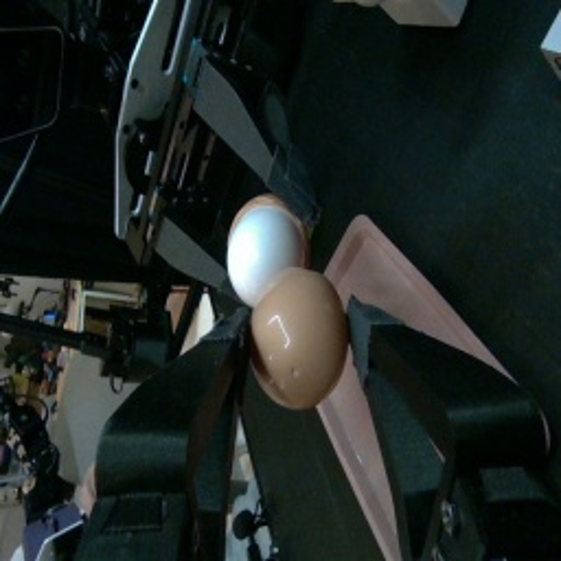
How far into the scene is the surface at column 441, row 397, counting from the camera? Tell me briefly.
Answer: Along the camera's viewing axis, the surface at column 441, row 397 is 3.0 inches out.
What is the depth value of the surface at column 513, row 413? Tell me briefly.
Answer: From the lens, the surface at column 513, row 413 is about 2.8 inches away.
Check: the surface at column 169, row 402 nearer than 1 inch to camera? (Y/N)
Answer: N
